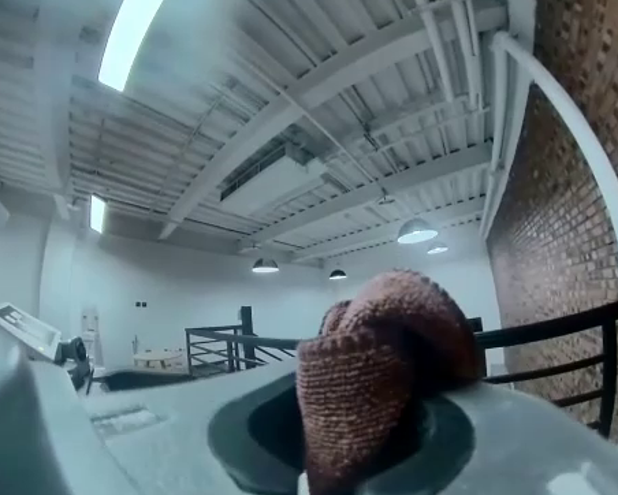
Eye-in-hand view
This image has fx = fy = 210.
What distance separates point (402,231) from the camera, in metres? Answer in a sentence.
The estimated depth of point (402,231) from the camera is 2.292 m.
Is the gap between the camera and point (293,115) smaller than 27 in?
No.
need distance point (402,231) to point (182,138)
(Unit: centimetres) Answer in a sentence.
The distance from point (402,231) to point (182,138) is 273.6 cm.
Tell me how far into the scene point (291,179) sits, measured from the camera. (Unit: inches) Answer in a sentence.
From the viewpoint of this photo, point (291,179) is 94.2 in away.
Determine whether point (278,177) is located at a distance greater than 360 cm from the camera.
No.
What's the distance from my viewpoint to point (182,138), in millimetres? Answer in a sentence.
Point (182,138) sits 2052 mm from the camera.
